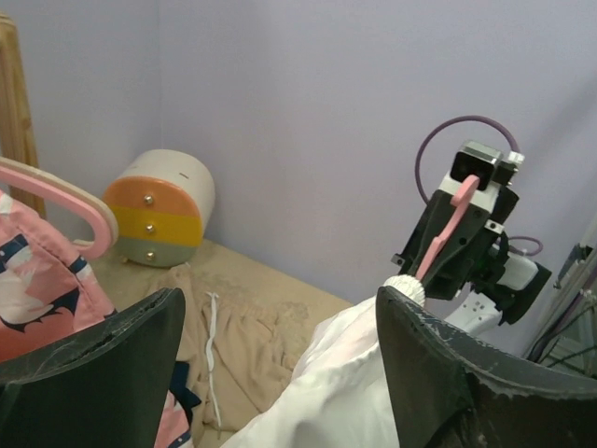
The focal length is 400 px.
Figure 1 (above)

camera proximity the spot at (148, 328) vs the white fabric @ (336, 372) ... spot at (148, 328)
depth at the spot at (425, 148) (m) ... 0.84
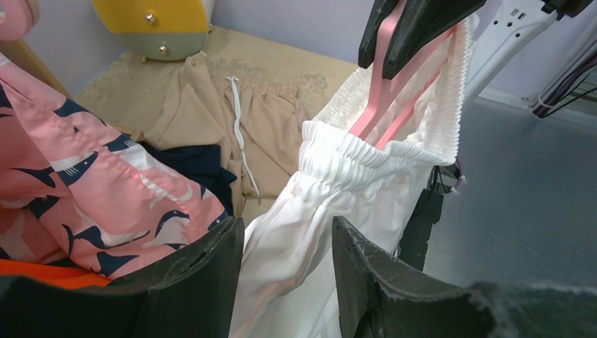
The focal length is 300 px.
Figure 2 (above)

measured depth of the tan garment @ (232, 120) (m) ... 0.65
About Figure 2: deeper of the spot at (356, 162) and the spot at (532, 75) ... spot at (532, 75)
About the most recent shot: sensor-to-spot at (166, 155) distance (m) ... 0.54
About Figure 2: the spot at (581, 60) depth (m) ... 0.58
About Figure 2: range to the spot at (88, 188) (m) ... 0.29
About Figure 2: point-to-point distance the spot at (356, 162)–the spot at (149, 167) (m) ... 0.25
